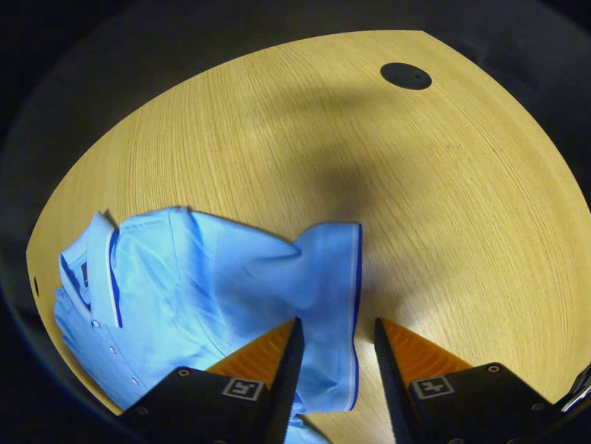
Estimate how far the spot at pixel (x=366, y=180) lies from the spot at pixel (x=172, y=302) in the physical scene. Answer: 17.8 cm.
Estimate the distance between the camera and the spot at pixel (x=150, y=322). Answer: 15.5 cm.
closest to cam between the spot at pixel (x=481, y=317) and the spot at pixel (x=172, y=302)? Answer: The spot at pixel (x=481, y=317).
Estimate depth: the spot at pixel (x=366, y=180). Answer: 15.1 cm.
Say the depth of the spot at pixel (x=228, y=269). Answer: 15.3 cm.
